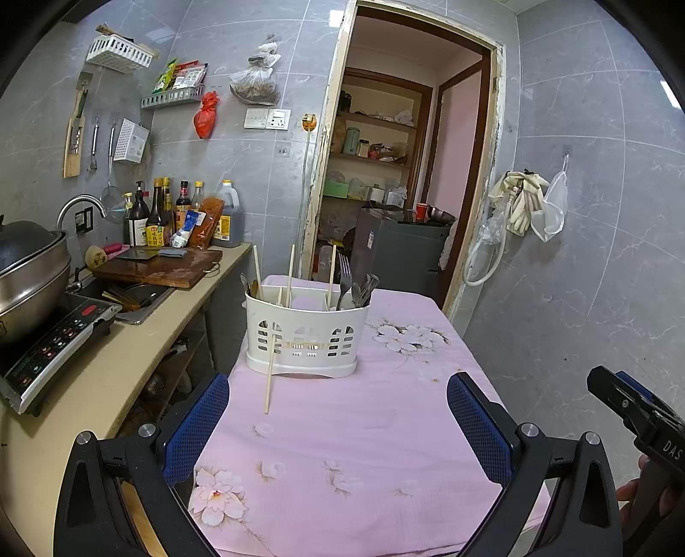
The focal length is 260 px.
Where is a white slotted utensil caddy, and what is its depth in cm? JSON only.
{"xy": [315, 343], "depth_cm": 38.6}
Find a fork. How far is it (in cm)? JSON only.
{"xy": [343, 285], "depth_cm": 41.2}
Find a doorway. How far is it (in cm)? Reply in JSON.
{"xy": [417, 182], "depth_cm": 204.8}
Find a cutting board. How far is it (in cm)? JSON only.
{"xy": [184, 271], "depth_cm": 60.7}
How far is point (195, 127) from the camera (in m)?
0.72
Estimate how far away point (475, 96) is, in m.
1.14
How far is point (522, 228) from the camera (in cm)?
82.2
